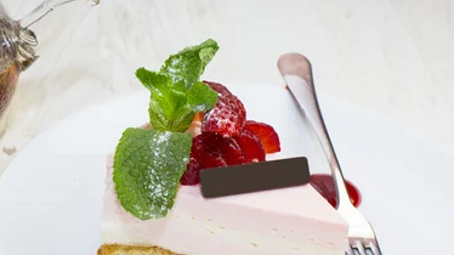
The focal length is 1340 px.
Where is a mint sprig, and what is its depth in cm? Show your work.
Position in the image: (166, 136)
Endpoints: (134, 215), (196, 45)
Size in pixels = sqrt((196 - 134)**2 + (215 - 45)**2) = 181 px
Real size ~ 7.6 cm
Distance from the camera = focal length * real size / size in pixels = 1340 * 7.6 / 181 = 56.3 cm
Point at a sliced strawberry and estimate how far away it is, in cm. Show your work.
Position in the image: (225, 113)
Endpoints: (221, 84), (227, 136)
Size in pixels = sqrt((227 - 221)**2 + (136 - 84)**2) = 52 px
Real size ~ 2.3 cm
Distance from the camera = focal length * real size / size in pixels = 1340 * 2.3 / 52 = 59.3 cm
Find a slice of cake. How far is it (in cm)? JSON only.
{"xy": [215, 226], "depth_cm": 57.0}
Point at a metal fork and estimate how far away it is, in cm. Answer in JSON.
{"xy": [359, 226], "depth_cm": 57.8}
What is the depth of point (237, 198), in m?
0.563
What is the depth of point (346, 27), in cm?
79.6
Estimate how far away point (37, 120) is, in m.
0.692
